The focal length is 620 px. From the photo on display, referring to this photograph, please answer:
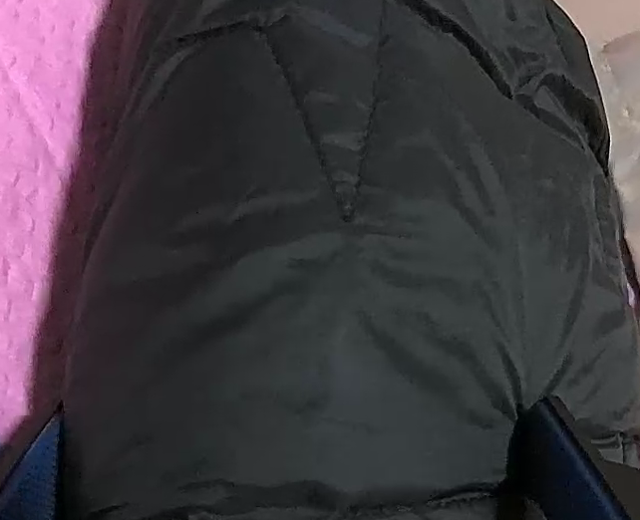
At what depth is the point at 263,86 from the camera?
0.111m

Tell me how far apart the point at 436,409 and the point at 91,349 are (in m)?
0.058

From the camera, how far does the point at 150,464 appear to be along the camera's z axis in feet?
0.279

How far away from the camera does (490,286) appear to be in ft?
0.360

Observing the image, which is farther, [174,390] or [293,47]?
[293,47]

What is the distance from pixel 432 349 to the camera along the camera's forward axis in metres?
0.098

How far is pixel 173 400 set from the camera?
88 mm

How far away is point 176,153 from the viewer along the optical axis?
108 mm

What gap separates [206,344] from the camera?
3.56 inches

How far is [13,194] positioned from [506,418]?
11.7 cm

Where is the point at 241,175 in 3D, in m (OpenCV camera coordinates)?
(-0.013, -0.014, 0.103)

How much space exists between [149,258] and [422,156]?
0.173 ft

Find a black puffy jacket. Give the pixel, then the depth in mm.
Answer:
(355, 100), 113 mm

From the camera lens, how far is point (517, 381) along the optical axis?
10.8cm

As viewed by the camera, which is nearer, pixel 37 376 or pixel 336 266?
pixel 336 266

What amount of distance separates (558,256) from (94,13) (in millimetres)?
151

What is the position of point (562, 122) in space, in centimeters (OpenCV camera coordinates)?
(7.4, -4.1, 17.4)
